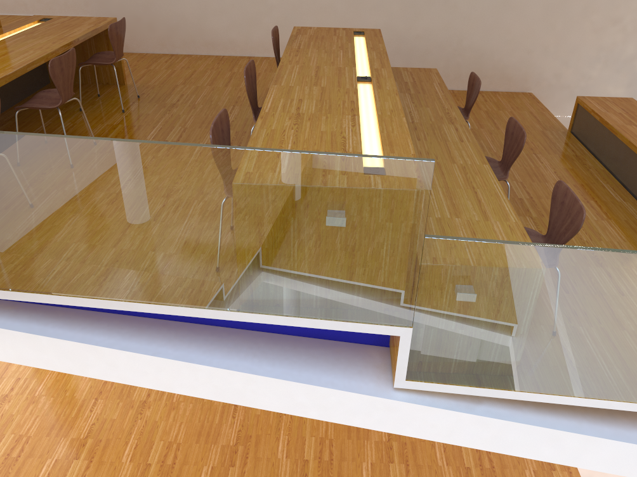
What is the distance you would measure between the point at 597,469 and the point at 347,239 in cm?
167

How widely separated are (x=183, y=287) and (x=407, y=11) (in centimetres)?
485

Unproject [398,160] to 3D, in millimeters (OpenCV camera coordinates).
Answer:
(288, -282, 2032)

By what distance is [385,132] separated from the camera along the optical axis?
2728mm

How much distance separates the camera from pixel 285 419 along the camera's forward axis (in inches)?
208

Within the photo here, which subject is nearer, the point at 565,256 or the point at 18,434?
the point at 565,256

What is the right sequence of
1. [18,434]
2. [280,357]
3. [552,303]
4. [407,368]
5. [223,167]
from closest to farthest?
[223,167] < [552,303] < [407,368] < [280,357] < [18,434]

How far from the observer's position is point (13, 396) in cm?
566

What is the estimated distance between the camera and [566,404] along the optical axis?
2.53 m

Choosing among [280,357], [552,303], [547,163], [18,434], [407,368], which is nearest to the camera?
[552,303]

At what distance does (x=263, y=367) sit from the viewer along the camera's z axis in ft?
8.67

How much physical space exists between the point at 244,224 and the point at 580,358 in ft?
5.02

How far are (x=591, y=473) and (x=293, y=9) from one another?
214 inches

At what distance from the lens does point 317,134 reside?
8.81 ft

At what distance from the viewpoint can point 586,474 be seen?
4847 millimetres

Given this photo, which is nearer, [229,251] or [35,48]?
[229,251]

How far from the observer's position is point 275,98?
10.4ft

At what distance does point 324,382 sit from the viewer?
8.54 feet

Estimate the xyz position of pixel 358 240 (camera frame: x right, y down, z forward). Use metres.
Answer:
(0.16, 0.01, 2.22)

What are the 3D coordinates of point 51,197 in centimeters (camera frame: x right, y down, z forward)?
(-108, -17, 229)

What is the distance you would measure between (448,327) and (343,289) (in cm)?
48

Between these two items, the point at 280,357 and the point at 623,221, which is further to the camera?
the point at 623,221

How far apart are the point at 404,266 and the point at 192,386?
3.91 ft
